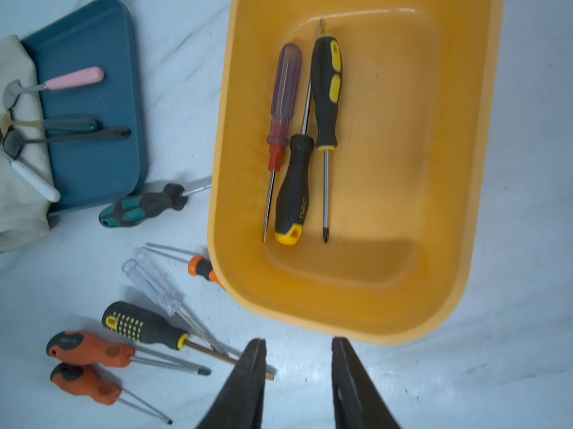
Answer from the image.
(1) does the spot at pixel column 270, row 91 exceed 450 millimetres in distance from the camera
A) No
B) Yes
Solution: A
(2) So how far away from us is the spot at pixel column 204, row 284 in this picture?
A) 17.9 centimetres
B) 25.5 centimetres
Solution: B
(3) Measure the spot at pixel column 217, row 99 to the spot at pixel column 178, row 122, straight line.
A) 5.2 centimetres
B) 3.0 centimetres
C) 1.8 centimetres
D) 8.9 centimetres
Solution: A
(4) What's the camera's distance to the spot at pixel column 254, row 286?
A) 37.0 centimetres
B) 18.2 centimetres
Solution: B
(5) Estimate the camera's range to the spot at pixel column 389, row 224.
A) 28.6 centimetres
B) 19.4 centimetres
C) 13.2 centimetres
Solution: B
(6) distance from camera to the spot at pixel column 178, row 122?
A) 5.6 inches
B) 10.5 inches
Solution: B
